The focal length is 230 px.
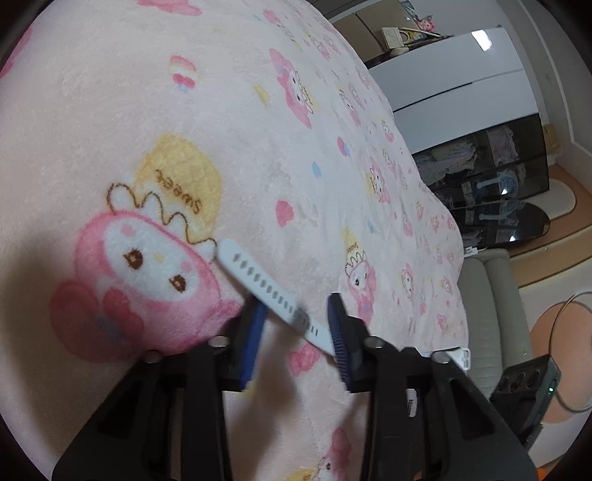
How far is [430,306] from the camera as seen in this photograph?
0.559 metres

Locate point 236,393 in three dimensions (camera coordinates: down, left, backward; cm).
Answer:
(7.1, 2.7, -8.5)

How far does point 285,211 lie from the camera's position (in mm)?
143

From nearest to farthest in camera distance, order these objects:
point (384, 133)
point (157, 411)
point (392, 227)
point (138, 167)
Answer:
point (157, 411), point (138, 167), point (392, 227), point (384, 133)

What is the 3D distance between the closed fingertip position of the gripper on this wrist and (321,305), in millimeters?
32

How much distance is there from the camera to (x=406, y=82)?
125.4cm

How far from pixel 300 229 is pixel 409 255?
365mm

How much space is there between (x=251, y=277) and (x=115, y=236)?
6.5 centimetres

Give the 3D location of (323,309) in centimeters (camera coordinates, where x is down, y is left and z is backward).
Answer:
(4.8, -2.1, -15.6)

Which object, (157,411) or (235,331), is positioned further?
(235,331)

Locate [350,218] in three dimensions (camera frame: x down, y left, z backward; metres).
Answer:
(-0.024, -0.060, -0.236)

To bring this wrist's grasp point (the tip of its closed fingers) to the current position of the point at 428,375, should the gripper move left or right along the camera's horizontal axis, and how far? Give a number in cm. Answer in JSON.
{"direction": "right", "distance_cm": 4.6}

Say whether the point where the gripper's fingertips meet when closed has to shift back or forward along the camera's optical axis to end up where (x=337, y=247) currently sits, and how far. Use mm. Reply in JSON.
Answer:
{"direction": "forward", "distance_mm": 63}

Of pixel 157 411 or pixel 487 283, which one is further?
pixel 487 283

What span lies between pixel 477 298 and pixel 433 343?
0.769 meters

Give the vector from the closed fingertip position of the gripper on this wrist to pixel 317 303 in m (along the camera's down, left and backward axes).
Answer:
(0.008, -0.016, -0.020)

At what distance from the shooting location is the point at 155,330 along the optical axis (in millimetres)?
68

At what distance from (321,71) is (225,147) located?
0.326m

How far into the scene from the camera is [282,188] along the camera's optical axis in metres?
0.144

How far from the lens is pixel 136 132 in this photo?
69 mm

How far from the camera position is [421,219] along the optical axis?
2.608ft

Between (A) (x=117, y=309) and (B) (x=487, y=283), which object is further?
(B) (x=487, y=283)

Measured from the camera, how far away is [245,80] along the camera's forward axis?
5.18 inches

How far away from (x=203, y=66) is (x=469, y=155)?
7.044 feet

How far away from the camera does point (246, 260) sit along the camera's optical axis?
0.108 meters

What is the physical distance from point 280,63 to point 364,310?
10.53 inches

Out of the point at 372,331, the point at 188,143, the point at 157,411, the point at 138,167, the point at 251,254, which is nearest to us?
the point at 157,411
